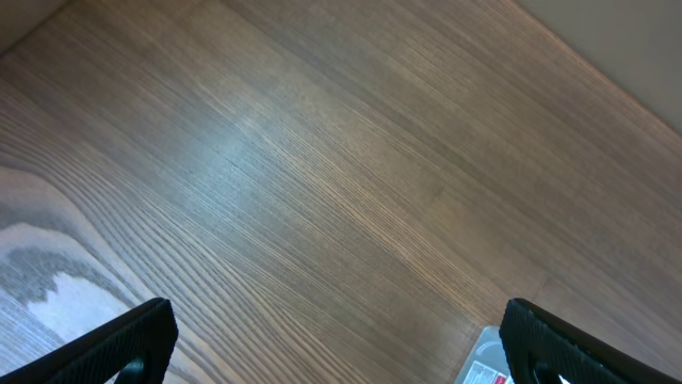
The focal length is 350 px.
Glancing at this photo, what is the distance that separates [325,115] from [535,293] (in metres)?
0.322

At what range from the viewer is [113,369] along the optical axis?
2.79 inches

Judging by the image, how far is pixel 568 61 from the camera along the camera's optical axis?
467 mm

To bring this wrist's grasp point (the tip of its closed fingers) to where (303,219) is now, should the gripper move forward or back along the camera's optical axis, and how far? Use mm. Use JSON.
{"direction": "forward", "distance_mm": 285}

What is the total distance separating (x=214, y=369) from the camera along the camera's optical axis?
0.342 meters

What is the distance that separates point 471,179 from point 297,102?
0.226m

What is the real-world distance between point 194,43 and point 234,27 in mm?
51

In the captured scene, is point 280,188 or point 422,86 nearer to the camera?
point 280,188

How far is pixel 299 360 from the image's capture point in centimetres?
35.4

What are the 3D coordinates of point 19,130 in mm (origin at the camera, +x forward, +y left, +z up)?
(358, 337, 65)

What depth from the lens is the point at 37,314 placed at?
1.086ft

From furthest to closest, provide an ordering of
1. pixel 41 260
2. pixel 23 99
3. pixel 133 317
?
pixel 23 99 > pixel 41 260 > pixel 133 317

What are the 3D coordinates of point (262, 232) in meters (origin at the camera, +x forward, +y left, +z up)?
(0.372, 0.086, -0.042)

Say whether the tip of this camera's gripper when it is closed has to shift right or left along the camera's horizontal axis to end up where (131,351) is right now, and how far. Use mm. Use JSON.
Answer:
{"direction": "left", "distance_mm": 46}

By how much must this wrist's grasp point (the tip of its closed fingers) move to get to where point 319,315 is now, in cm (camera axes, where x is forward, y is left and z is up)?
(26.9, 2.4, -9.5)

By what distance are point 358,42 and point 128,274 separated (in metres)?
0.369

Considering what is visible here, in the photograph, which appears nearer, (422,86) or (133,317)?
(133,317)

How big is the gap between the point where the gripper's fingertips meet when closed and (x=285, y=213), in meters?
0.291

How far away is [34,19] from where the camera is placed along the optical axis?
1.229 ft

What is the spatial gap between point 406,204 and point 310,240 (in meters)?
0.117

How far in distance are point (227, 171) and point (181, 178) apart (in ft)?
0.159

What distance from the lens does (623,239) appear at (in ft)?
1.410

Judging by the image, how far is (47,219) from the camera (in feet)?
1.137

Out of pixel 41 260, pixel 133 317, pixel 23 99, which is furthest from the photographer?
pixel 23 99

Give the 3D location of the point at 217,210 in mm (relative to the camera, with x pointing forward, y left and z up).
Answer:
(370, 133, -19)

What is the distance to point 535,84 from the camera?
453mm

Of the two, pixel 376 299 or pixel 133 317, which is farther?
pixel 376 299
